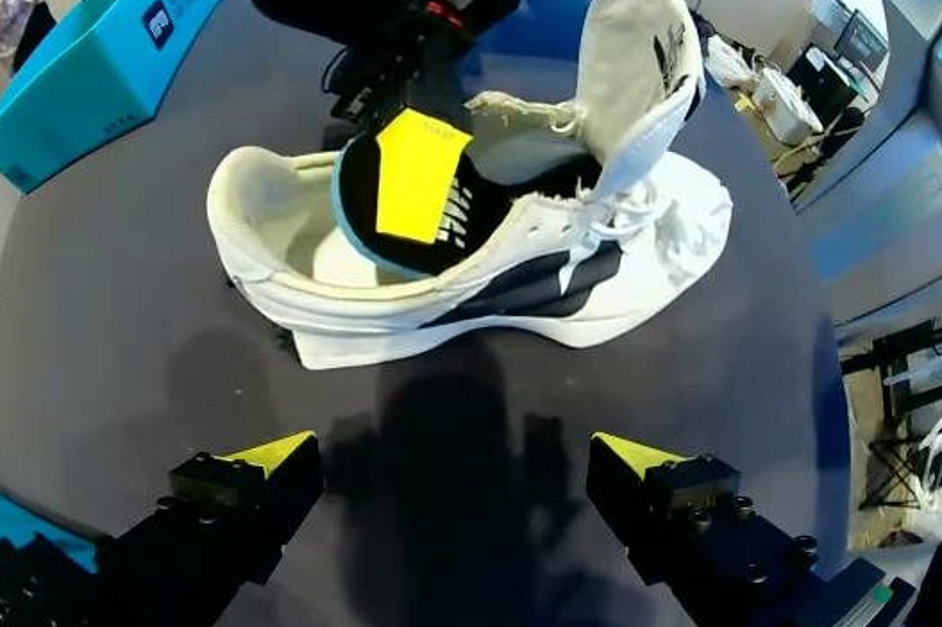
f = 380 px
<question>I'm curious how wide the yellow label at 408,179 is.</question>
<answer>2.4 cm</answer>
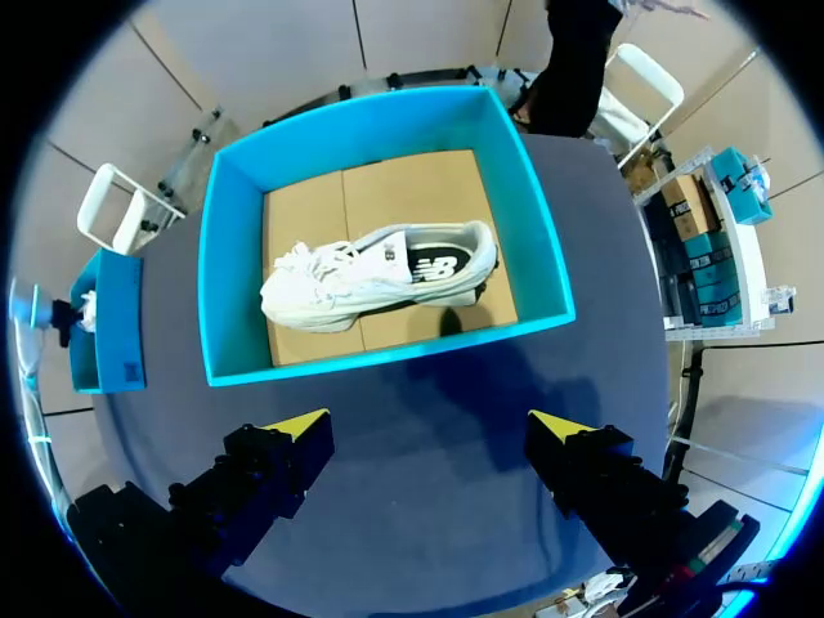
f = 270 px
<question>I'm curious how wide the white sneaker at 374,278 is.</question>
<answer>8.2 cm</answer>
